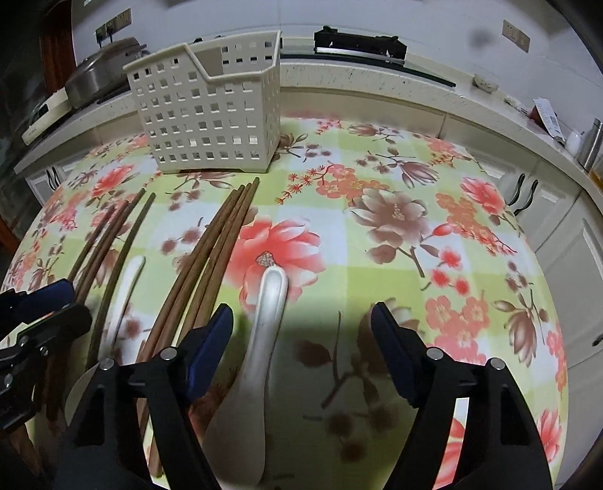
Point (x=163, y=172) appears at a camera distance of 23.7 cm.
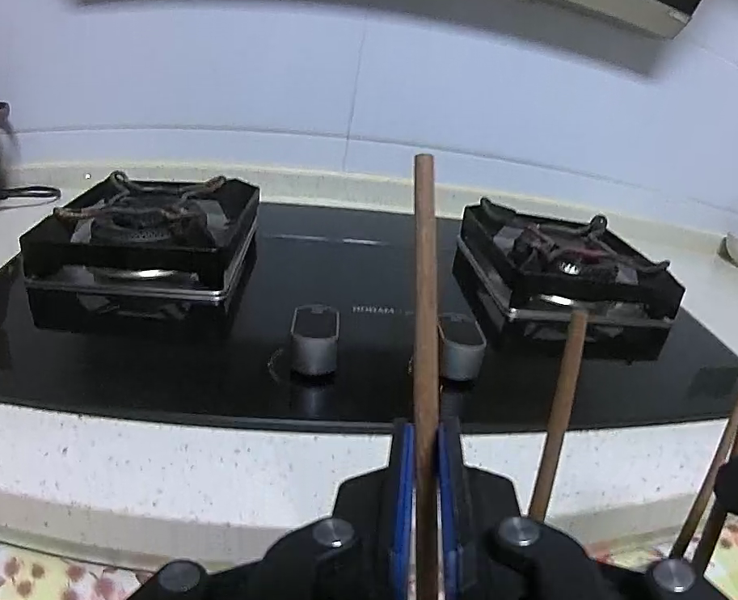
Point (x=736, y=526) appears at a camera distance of 34.4 cm.
